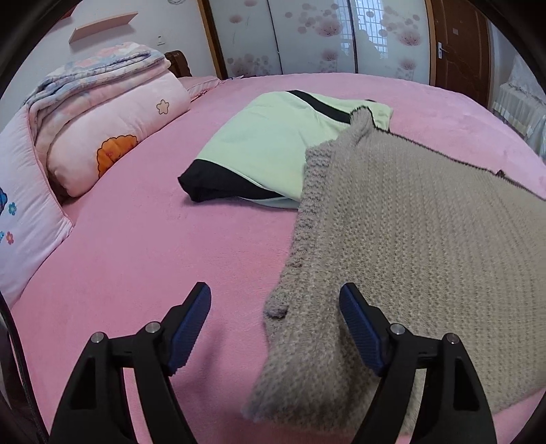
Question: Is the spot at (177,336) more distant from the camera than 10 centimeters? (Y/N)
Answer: N

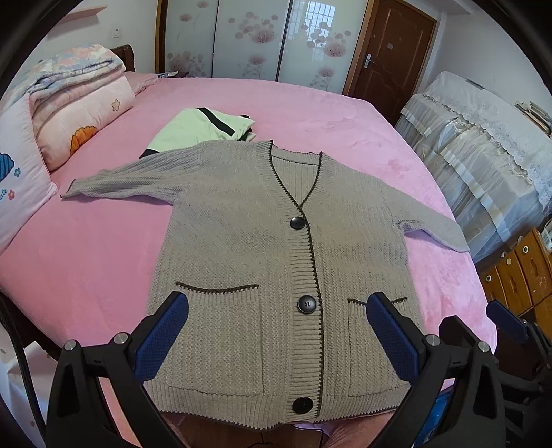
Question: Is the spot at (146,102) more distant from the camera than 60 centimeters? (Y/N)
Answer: Y

